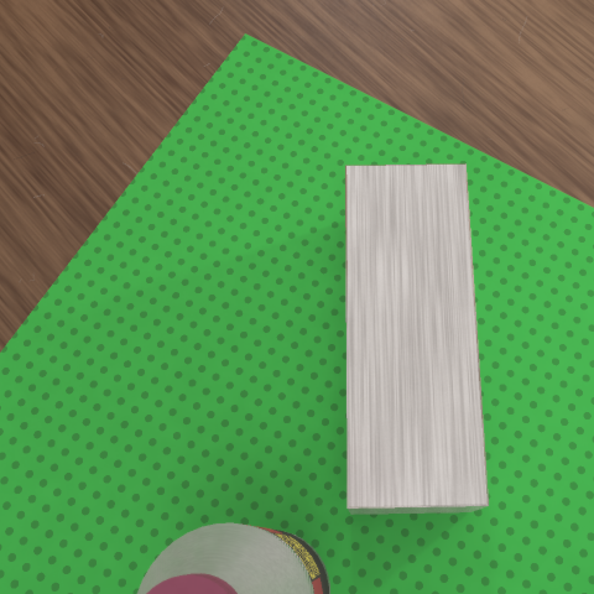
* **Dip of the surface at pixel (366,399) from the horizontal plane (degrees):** 0°
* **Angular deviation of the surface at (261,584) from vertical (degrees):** 26°
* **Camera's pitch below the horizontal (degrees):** 70°
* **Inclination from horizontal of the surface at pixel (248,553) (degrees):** 64°
